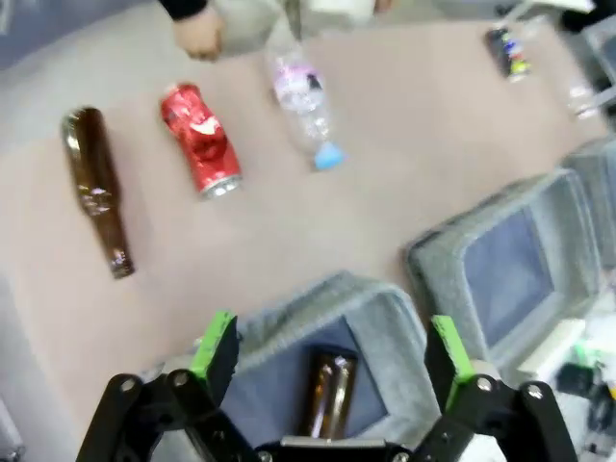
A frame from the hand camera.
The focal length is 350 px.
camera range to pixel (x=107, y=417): 7.6 cm
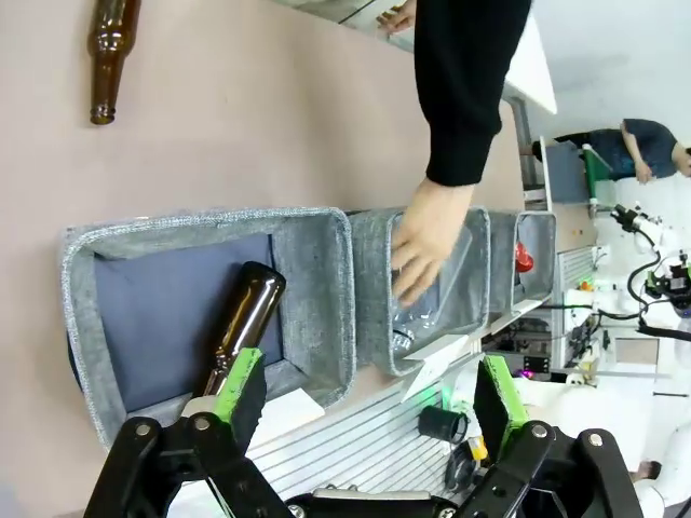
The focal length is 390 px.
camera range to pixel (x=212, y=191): 41.1 cm
